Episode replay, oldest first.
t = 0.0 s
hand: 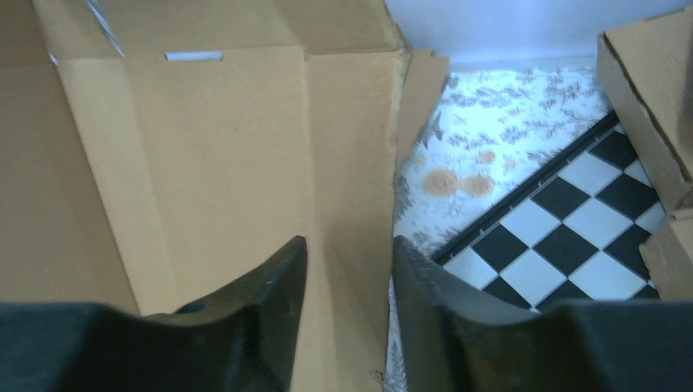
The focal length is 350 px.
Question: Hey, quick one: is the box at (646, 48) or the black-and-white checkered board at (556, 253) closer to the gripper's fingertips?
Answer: black-and-white checkered board

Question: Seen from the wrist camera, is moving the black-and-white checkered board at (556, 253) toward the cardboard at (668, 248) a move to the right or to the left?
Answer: right

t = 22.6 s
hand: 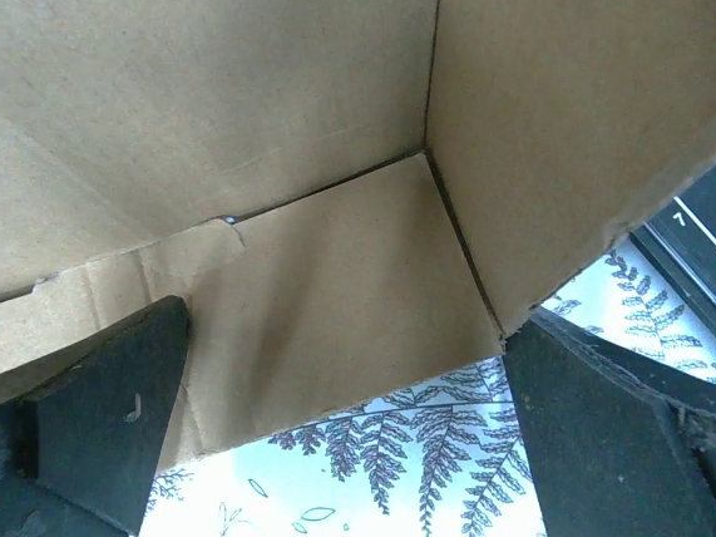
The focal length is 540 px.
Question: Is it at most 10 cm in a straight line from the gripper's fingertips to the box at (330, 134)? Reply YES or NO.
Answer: YES.

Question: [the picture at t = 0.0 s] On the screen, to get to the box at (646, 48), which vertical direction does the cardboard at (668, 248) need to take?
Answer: up

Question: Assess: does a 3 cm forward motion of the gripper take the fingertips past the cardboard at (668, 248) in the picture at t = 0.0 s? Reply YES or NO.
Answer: NO.

